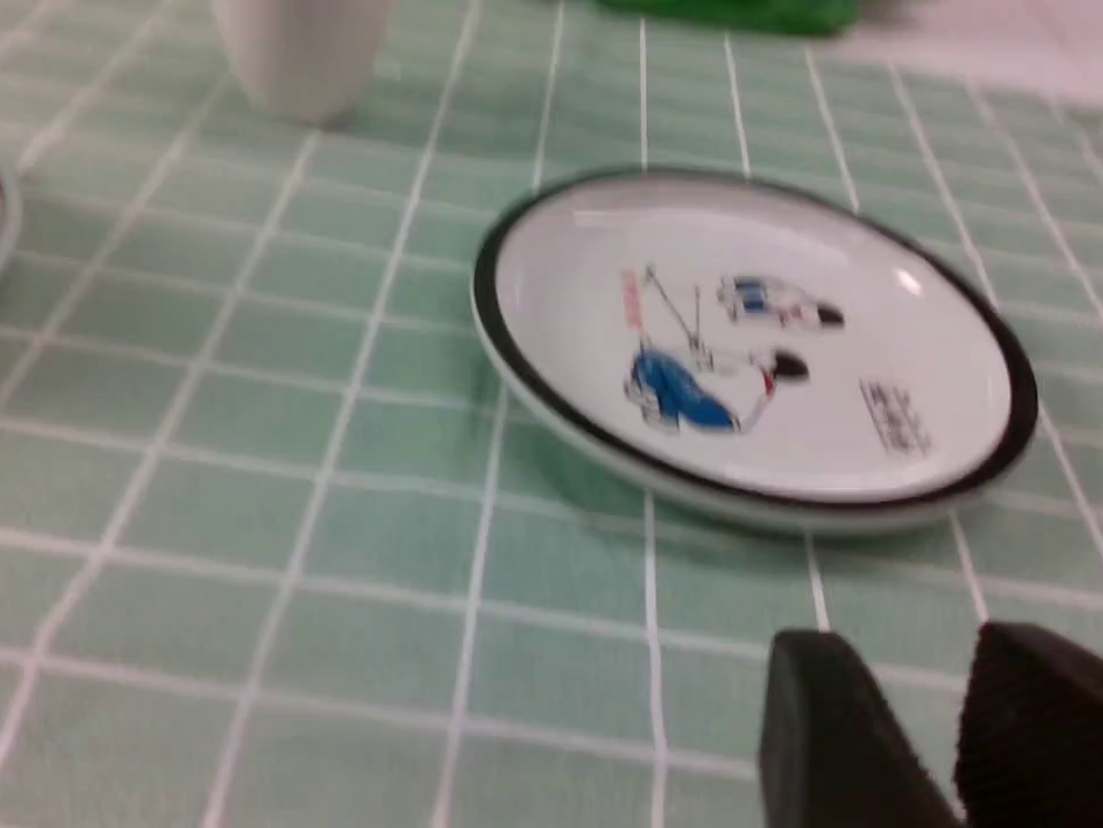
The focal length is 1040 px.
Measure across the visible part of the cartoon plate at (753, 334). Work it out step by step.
True size ≈ 18.4 cm
Edge pixels: (485, 235), (1015, 464)
Size in pixels = √((1015 - 485)² + (464 - 235)²) = 577 px
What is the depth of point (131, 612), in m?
0.25
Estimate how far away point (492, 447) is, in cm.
31.6
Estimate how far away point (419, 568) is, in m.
0.28
